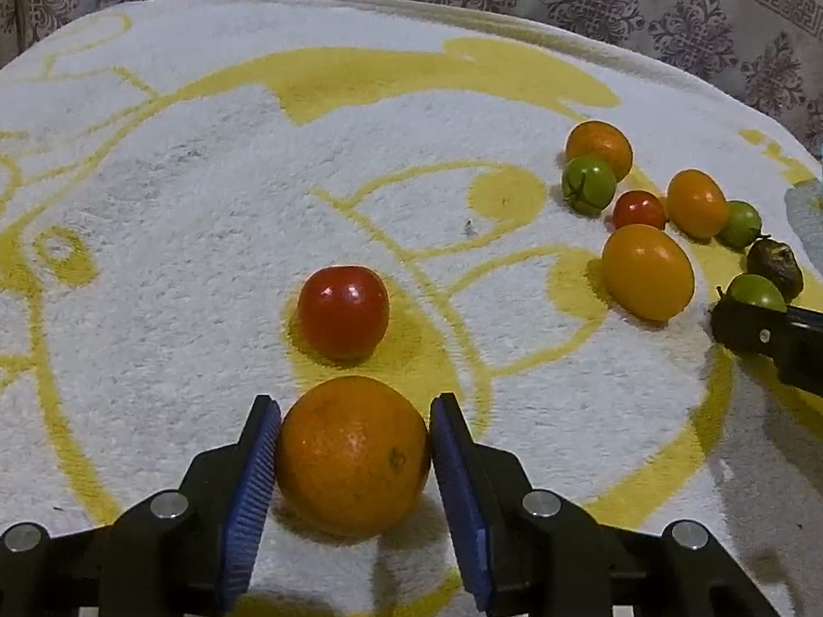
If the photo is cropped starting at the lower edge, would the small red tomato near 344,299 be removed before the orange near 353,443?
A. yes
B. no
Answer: B
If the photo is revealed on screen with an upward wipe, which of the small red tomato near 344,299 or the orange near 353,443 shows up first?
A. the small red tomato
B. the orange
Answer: B
